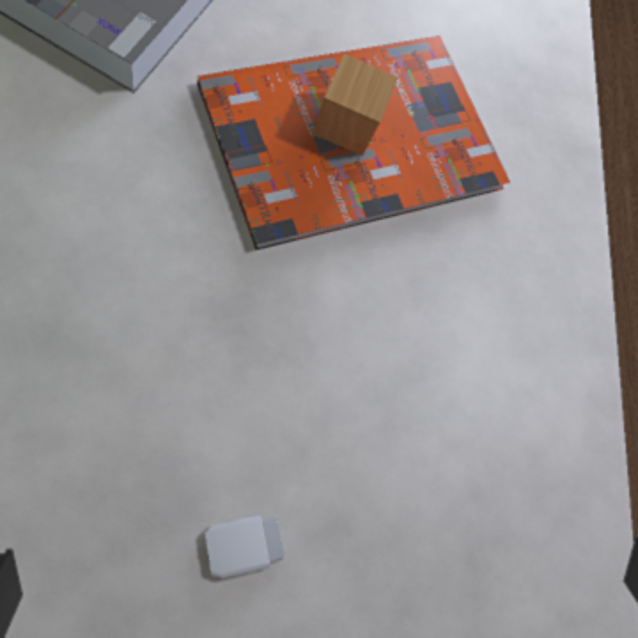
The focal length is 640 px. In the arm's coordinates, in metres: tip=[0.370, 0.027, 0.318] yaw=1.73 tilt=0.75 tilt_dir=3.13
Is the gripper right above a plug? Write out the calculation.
Plug: pixel (243, 546)
Where the gripper would land, going straight down: (211, 545)
Offset right in the image: about 0.019 m
Offset up in the image: about -0.001 m
Image right, in the arm's axes = (cos(yaw), sin(yaw)) = (cos(1.73), sin(1.73)) = (-0.159, 0.987)
Image up, in the arm's axes = (-sin(yaw), cos(yaw)) = (-0.987, -0.159)
Move = offset right * image right + offset up * image up = 0.019 * (-0.159, 0.987) + (-0.001) * (-0.987, -0.159) = (-0.002, 0.019) m
Goal = tip + move = (0.370, 0.027) + (-0.002, 0.019) = (0.368, 0.046) m
Length of the move = sqrt((-0.002)^2 + 0.019^2) = 0.019 m
Lined up (within 0.02 m)? 0.019 < 0.02, so yes
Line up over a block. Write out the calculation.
Block: pixel (353, 105)
Where the gripper would land, going straight down: (211, 545)
Offset right in the image: about 0.092 m
Offset up in the image: about 0.293 m
Image right, in the arm's axes = (cos(yaw), sin(yaw)) = (cos(1.73), sin(1.73)) = (-0.159, 0.987)
Image up, in the arm's axes = (-sin(yaw), cos(yaw)) = (-0.987, -0.159)
Move = offset right * image right + offset up * image up = 0.092 * (-0.159, 0.987) + 0.293 * (-0.987, -0.159) = (-0.304, 0.044) m
Goal = tip + move = (0.370, 0.027) + (-0.304, 0.044) = (0.066, 0.071) m
Length of the move = sqrt((-0.304)^2 + 0.044^2) = 0.307 m
Lined up already (within 0.02 m)? 0.307 >= 0.02, so no
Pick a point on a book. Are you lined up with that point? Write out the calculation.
Book: pixel (330, 178)
Where the gripper would land, going straight down: (211, 545)
Offset right in the image: about 0.084 m
Offset up in the image: about 0.260 m
Image right, in the arm's axes = (cos(yaw), sin(yaw)) = (cos(1.73), sin(1.73)) = (-0.159, 0.987)
Image up, in the arm's axes = (-sin(yaw), cos(yaw)) = (-0.987, -0.159)
Move = offset right * image right + offset up * image up = 0.084 * (-0.159, 0.987) + 0.260 * (-0.987, -0.159) = (-0.270, 0.042) m
Goal = tip + move = (0.370, 0.027) + (-0.270, 0.042) = (0.100, 0.069) m
Length of the move = sqrt((-0.270)^2 + 0.042^2) = 0.273 m
Lined up (within 0.02 m)? 0.273 >= 0.02, so no
